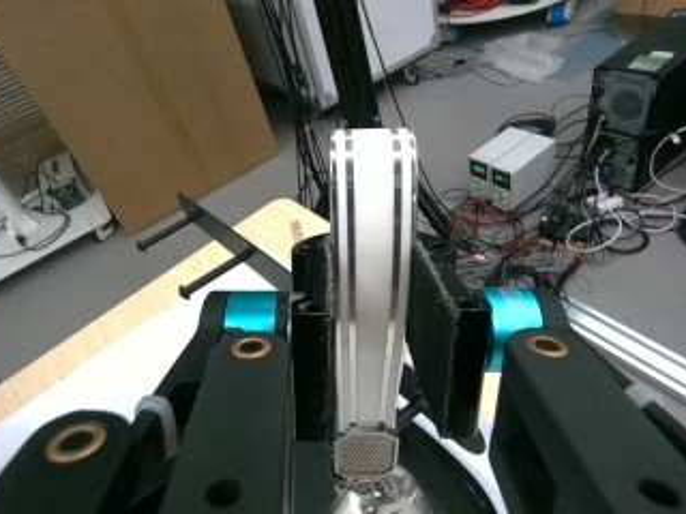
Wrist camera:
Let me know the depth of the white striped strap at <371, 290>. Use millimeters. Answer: It's 93 mm away.
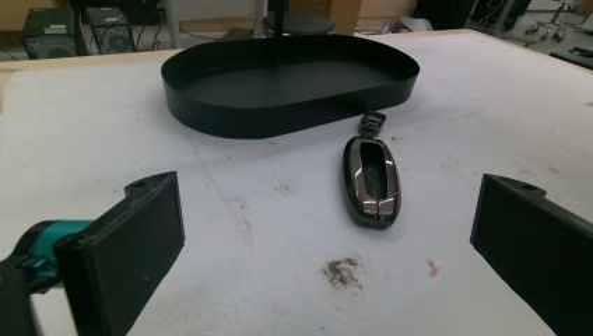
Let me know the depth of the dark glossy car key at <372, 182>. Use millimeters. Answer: It's 215 mm away.
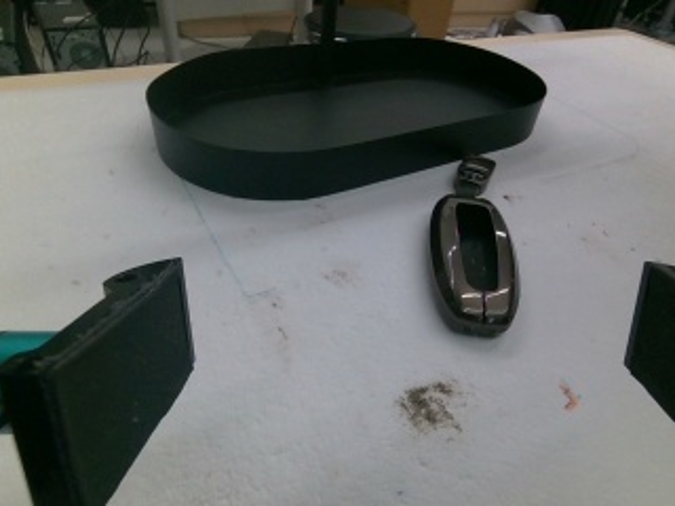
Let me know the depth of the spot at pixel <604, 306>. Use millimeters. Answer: It's 211 mm away.
